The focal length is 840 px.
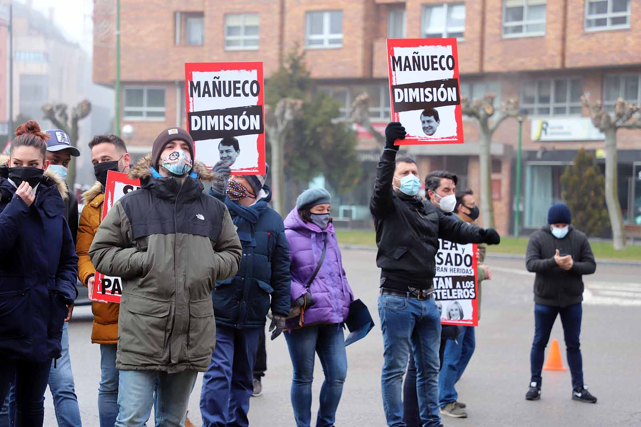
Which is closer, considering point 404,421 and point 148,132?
point 404,421

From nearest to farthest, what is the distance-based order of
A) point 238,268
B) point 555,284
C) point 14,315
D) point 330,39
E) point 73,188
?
point 14,315 → point 238,268 → point 555,284 → point 73,188 → point 330,39

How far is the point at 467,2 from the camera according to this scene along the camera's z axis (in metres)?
37.8

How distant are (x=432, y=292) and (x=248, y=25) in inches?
1491

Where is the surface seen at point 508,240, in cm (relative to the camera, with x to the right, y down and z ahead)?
(745, 108, 3322)

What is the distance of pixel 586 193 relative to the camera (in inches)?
1224

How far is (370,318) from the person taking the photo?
19.3 feet

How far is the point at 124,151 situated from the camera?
18.0 feet

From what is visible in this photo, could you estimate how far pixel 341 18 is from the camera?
132ft

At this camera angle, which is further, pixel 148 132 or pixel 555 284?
pixel 148 132

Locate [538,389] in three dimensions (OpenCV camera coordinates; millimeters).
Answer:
(1942, 1572, 7465)

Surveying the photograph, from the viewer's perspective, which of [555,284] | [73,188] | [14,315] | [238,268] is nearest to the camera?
[14,315]

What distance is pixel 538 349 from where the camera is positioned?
299 inches

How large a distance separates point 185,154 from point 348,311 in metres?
1.94

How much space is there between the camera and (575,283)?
755cm

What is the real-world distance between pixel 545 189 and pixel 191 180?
3537 centimetres

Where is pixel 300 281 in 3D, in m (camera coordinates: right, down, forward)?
(-0.14, 0.46, 5.65)

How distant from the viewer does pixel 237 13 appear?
1650 inches

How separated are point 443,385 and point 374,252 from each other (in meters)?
19.5

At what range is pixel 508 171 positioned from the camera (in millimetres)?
38031

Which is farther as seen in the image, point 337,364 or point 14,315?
point 337,364

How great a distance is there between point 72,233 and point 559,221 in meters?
4.44

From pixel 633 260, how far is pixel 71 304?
72.4 feet
